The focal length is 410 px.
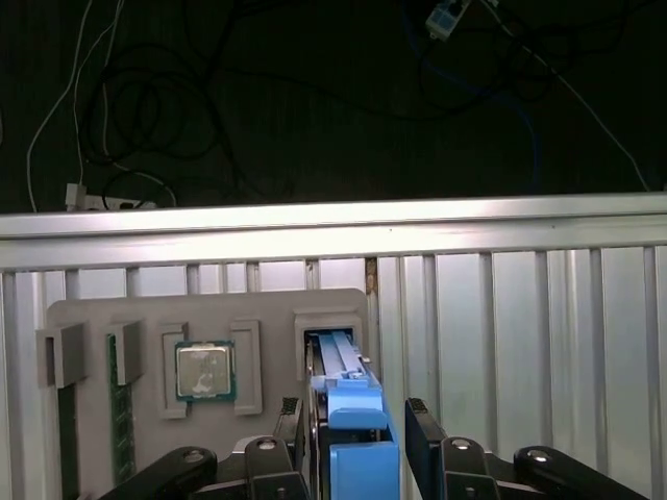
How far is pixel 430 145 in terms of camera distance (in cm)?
111.9

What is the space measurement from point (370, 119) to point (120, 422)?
1009mm

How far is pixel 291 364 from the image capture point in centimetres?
26.8

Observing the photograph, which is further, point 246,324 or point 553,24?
point 553,24

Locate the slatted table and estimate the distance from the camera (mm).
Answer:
(522, 345), 286 mm

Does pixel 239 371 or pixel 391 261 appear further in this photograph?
pixel 391 261

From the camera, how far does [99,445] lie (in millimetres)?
262

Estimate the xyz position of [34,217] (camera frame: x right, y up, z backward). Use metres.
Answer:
(-0.196, 0.025, -0.267)

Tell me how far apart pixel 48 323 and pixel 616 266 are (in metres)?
0.386

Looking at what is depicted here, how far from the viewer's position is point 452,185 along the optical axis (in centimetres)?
112.3

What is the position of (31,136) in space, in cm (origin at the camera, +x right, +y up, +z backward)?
(-80.5, 31.6, -108.7)

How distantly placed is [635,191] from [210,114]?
1.201 metres

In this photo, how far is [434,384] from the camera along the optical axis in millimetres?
283

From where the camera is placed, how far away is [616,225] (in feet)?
0.945

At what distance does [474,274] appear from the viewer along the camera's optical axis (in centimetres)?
28.4

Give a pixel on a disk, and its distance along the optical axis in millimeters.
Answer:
(360, 463), 119 millimeters

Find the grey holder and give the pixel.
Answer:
(146, 313)

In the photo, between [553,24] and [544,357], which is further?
[553,24]

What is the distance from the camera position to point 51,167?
108.7cm

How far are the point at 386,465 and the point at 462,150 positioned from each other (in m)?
1.116
